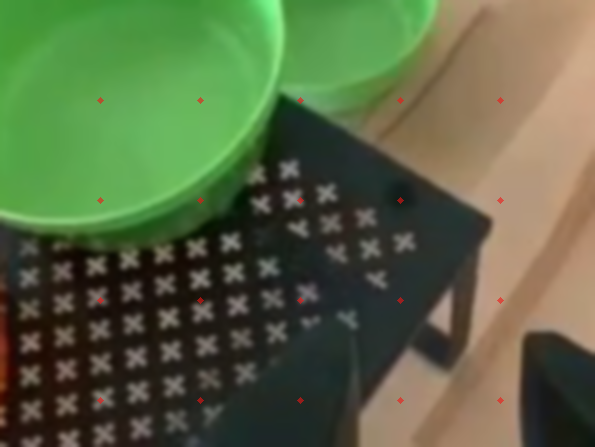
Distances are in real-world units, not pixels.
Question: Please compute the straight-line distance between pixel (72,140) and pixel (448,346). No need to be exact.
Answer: 186 millimetres

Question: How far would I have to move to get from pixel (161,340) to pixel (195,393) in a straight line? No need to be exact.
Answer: 21 millimetres

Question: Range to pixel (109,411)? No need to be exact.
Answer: 314 millimetres

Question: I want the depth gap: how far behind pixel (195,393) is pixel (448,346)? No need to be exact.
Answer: 118 millimetres

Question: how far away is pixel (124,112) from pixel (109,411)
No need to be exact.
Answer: 102 millimetres

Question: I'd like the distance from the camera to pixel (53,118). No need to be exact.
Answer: 348 millimetres

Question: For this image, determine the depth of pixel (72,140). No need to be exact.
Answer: 344 millimetres

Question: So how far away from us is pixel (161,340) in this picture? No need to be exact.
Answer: 322 millimetres

